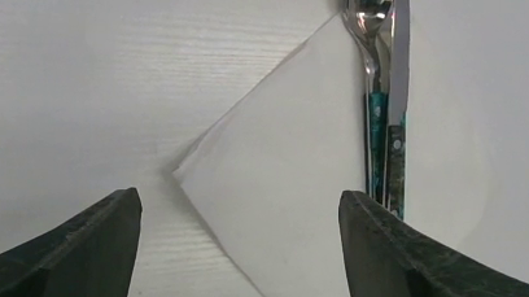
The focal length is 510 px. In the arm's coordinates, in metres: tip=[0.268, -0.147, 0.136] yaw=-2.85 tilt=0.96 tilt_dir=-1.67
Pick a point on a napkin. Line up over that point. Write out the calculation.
Napkin: at (265, 177)
Where the gripper would land: (131, 171)
Gap right in the picture ≈ 0.079 m
Gap up in the picture ≈ -0.007 m
Picture right, in the arm's axes = (cos(yaw), sin(yaw)) = (cos(-2.85), sin(-2.85)) = (-0.958, -0.287)
Picture up, in the arm's axes = (-sin(yaw), cos(yaw)) = (0.287, -0.958)
Move = gap right × picture right + gap up × picture up = 0.079 × (-0.958, -0.287) + (-0.007) × (0.287, -0.958) = (-0.078, -0.016) m
Goal = tip + move = (0.268, -0.147) + (-0.078, -0.016) = (0.190, -0.163) m
Length of the move = √((-0.078)² + (-0.016)²) = 0.080 m
Lined up before the move (within 0.02 m)? 0.080 ≥ 0.02, so no
